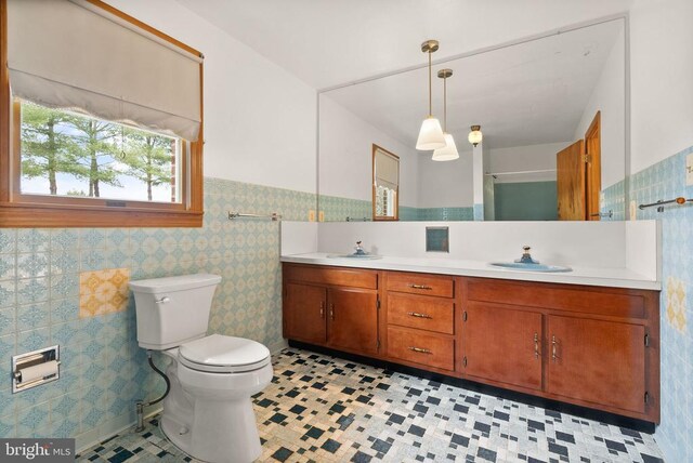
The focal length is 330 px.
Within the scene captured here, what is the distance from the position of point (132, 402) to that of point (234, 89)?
202 cm

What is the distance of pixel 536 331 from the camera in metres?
1.86

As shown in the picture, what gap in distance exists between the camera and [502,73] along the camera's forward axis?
240 cm

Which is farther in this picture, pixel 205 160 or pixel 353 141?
pixel 353 141

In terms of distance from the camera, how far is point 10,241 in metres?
1.34

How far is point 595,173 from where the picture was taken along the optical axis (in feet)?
6.89

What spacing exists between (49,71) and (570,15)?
2817mm

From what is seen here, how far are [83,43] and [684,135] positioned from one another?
257cm

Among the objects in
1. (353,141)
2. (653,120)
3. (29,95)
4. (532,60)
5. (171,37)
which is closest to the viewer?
(29,95)

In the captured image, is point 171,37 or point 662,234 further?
point 171,37

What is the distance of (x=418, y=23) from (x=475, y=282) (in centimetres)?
169

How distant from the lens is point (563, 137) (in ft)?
6.98

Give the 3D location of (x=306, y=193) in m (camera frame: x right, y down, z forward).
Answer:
(-0.36, -0.35, 3.02)

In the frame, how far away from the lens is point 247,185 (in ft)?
7.90

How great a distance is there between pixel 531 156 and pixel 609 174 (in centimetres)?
48

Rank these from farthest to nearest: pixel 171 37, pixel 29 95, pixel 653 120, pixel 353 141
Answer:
pixel 353 141
pixel 171 37
pixel 653 120
pixel 29 95

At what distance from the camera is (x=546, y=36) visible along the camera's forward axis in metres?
2.20

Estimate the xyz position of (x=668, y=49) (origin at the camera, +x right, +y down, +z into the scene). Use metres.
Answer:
(1.40, -0.79, 1.44)

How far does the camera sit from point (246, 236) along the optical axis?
7.92 ft

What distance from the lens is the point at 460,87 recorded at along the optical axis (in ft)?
8.20

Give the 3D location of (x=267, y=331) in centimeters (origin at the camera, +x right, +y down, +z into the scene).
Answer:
(-62, 79, 262)

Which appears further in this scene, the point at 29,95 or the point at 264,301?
the point at 264,301

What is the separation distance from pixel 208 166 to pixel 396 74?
5.56 ft
